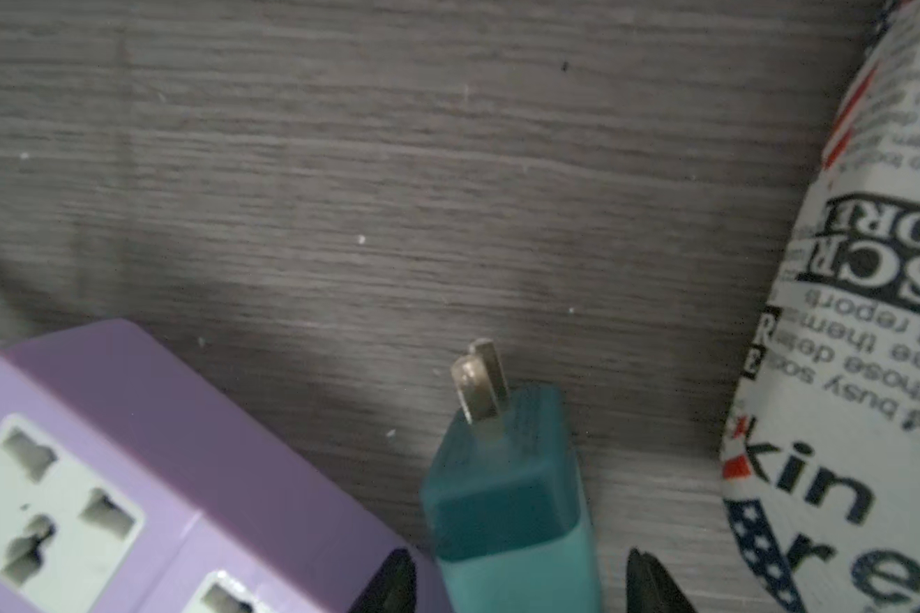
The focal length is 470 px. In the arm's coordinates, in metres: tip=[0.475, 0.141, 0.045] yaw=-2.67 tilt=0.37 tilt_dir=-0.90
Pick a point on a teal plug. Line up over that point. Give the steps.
Teal plug: at (519, 539)
Where the gripper would land: (530, 576)
Error right in the image ~ -0.001 m
Error up in the image ~ 0.016 m
Image right, in the arm's axes = (cos(yaw), sin(yaw)) = (cos(-2.67), sin(-2.67)) = (-0.891, -0.454)
Image up, in the arm's axes = (-sin(yaw), cos(yaw)) = (0.454, -0.891)
Move = error right * image right + error up * image up = -0.001 * (-0.891, -0.454) + 0.016 * (0.454, -0.891) = (0.008, -0.014) m
Goal = tip + move = (0.475, 0.141) + (0.008, -0.014) = (0.483, 0.127) m
Distance to move = sqrt(0.008**2 + (-0.014)**2) = 0.016 m
Lined up before the move (within 0.02 m)? 0.016 < 0.02, so yes
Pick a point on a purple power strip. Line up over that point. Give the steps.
Purple power strip: at (100, 502)
Where the gripper would land: (530, 576)
Error right in the image ~ -0.086 m
Error up in the image ~ 0.014 m
Image right, in the arm's axes = (cos(yaw), sin(yaw)) = (cos(-2.67), sin(-2.67)) = (-0.891, -0.454)
Image up, in the arm's axes = (-sin(yaw), cos(yaw)) = (0.454, -0.891)
Move = error right * image right + error up * image up = -0.086 * (-0.891, -0.454) + 0.014 * (0.454, -0.891) = (0.083, 0.027) m
Goal = tip + move = (0.475, 0.141) + (0.083, 0.027) = (0.558, 0.168) m
Distance to move = sqrt(0.083**2 + 0.027**2) = 0.087 m
Lined up before the move (within 0.02 m)? 0.087 >= 0.02, so no
